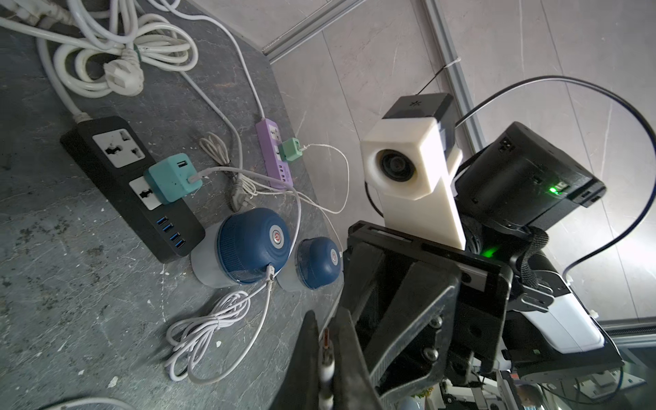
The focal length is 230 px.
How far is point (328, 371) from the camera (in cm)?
6.5
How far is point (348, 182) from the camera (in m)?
0.76
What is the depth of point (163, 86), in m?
0.35
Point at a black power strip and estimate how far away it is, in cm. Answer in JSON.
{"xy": [103, 146], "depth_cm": 22.7}
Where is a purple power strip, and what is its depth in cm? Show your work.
Location: (267, 130)
Edge pixels: (264, 118), (280, 180)
Span in the image = sqrt((280 - 264)^2 + (180 - 118)^2) = 64 px
Physical span ≈ 14.0 cm
Distance from the camera = focal length * physical span / span in the image = 230 * 14.0 / 64 = 50.3 cm
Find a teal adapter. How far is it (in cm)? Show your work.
Location: (167, 175)
Edge pixels: (152, 189), (193, 166)
Span in the image = sqrt((193 - 152)^2 + (189 - 166)^2) = 47 px
Physical span ≈ 5.0 cm
Distance from the camera = focal length * physical span / span in the image = 230 * 5.0 / 47 = 24.5 cm
